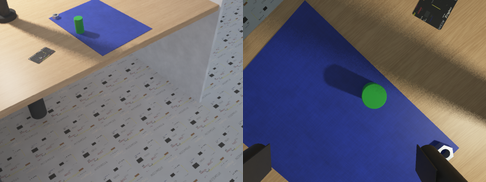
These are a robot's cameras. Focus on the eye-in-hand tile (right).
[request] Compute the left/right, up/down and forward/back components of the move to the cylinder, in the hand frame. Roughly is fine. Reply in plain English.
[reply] To get to the cylinder: 25 millimeters right, 17 millimeters up and 123 millimeters forward.
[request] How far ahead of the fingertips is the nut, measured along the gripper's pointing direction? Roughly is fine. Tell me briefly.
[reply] Still 172 millimeters.
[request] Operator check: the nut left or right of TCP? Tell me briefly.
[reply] right
